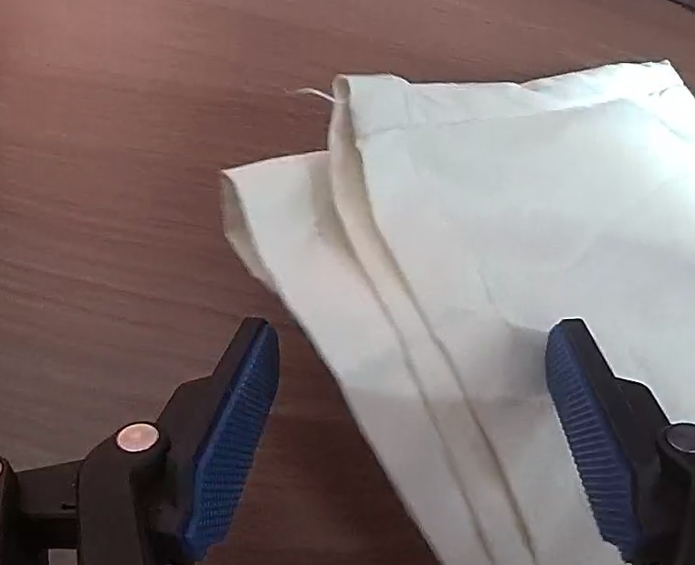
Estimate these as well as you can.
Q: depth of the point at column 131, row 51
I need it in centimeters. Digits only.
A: 20.4
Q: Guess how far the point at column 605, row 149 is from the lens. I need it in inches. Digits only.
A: 7.6
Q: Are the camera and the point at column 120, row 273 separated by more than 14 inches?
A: no
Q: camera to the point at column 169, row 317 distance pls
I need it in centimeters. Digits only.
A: 16.5
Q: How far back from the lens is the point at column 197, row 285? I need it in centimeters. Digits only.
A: 17.1
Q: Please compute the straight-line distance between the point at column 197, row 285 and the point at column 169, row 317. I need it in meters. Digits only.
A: 0.014
